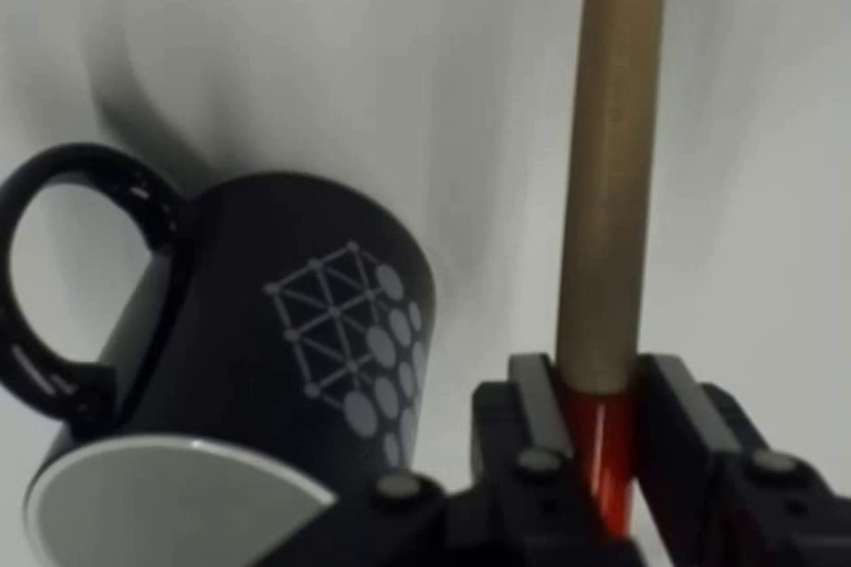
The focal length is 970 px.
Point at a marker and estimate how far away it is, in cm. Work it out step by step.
Position in the image: (612, 149)
Opposite edges: (567, 180), (649, 185)
Span in pixels = sqrt((649 - 567)^2 + (185 - 180)^2) = 82 px
True span ≈ 1.3 cm
Distance from the camera = focal length * true span / span in pixels = 970 * 1.3 / 82 = 15.4 cm
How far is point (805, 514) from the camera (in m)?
0.116
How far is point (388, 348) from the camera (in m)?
0.234
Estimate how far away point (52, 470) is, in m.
0.201
